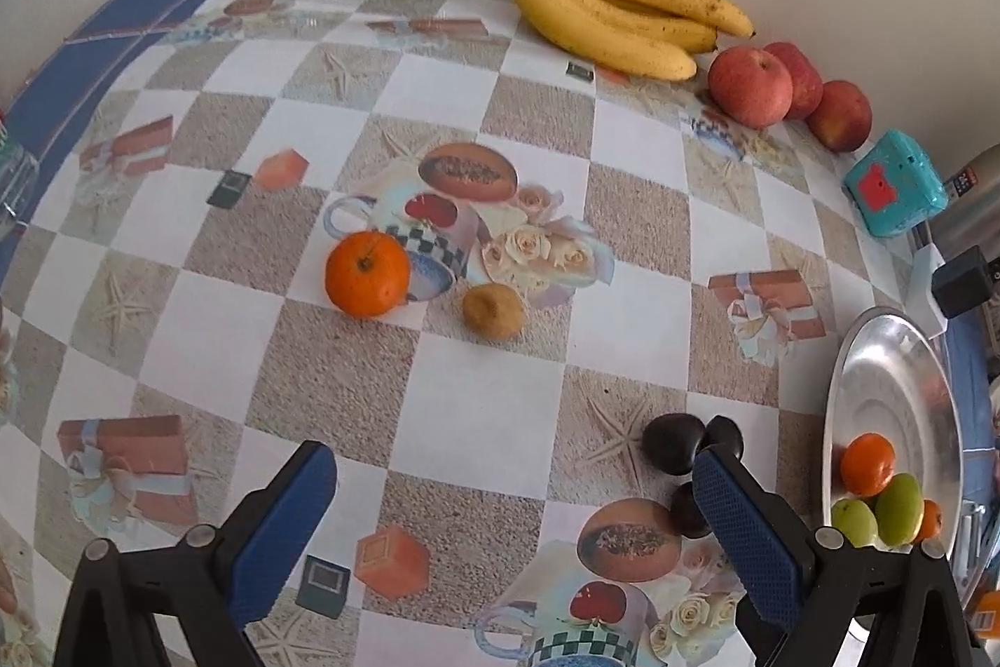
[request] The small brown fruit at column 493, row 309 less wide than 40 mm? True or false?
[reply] True
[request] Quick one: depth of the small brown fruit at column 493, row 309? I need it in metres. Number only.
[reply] 0.17
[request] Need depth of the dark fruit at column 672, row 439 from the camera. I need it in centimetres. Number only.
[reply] 17
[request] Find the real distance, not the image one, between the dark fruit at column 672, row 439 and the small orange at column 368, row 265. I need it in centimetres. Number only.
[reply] 14
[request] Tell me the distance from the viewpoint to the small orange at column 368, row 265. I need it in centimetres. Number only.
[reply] 16
